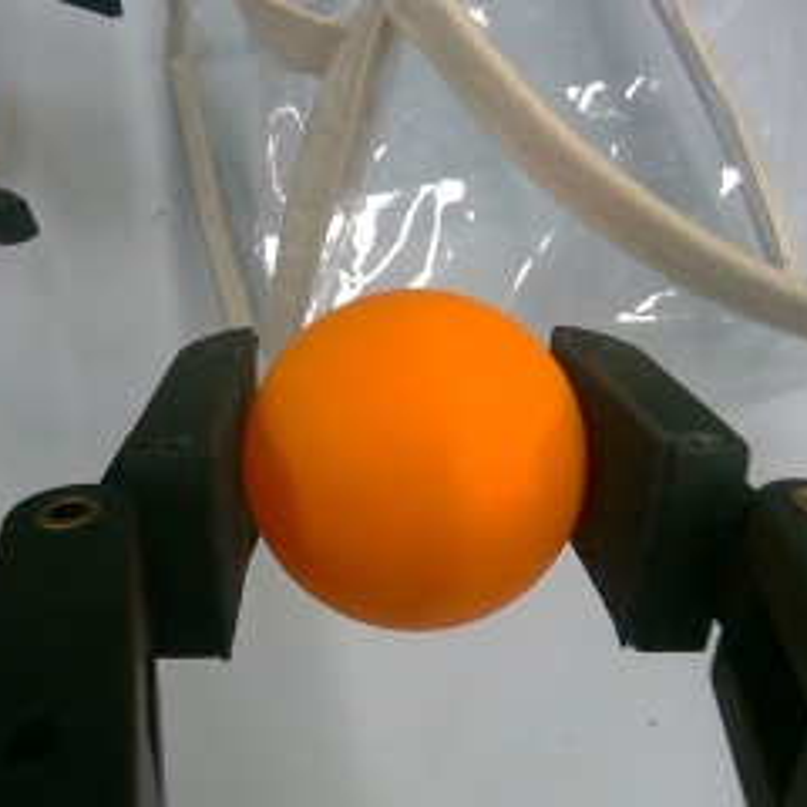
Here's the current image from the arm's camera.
Let me know whether the smooth orange ball exceeds 20 millimetres in width. Reply YES or NO.
YES.
what depth is the bag near <741, 183> at
329 millimetres.
The smooth orange ball near <415, 435> to the bag near <741, 183>, how far?
314 millimetres.
